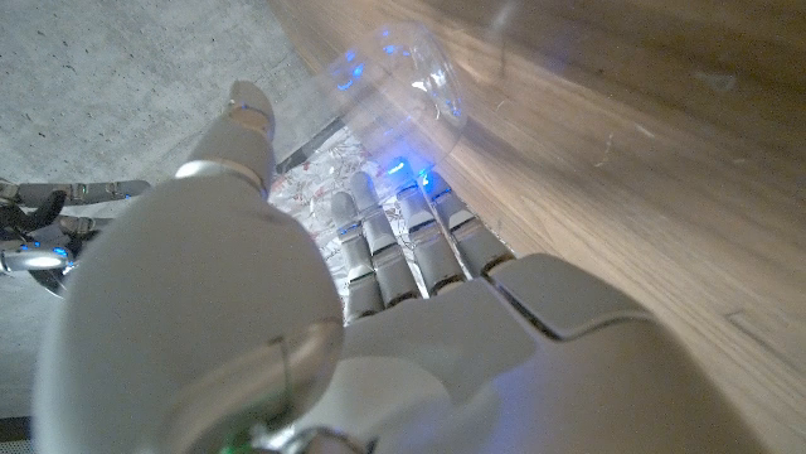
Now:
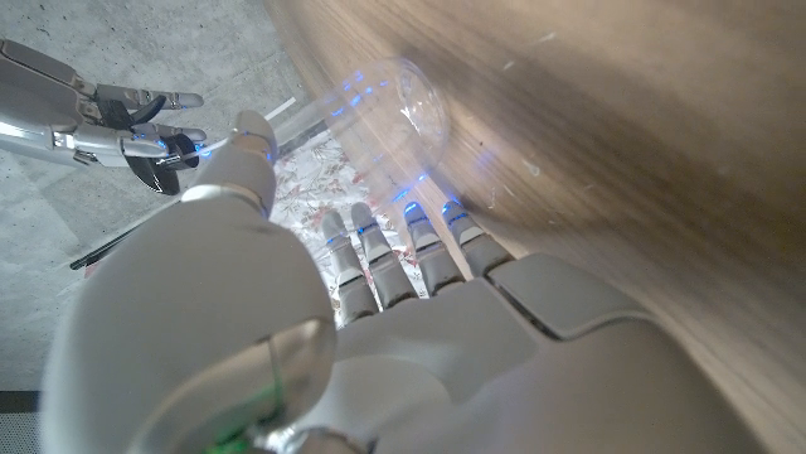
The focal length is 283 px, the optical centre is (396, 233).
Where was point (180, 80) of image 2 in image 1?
[198, 97]
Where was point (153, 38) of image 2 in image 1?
[169, 59]
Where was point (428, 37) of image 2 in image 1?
out of view
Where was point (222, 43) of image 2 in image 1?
[234, 54]
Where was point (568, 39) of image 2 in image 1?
out of view
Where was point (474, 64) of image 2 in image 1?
out of view
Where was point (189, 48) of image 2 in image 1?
[204, 64]
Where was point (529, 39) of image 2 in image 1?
out of view
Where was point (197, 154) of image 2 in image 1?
hidden
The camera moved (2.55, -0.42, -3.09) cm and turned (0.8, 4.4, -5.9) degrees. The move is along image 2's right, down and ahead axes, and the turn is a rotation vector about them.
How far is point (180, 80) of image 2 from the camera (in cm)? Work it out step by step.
Same point in image 1: (198, 97)
Lens distortion: small, but non-square pixels can throw off triangulation
Depth: about 71.1 cm
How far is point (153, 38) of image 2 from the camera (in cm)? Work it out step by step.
Same point in image 1: (169, 59)
Lens distortion: small, but non-square pixels can throw off triangulation
Depth: about 63.7 cm
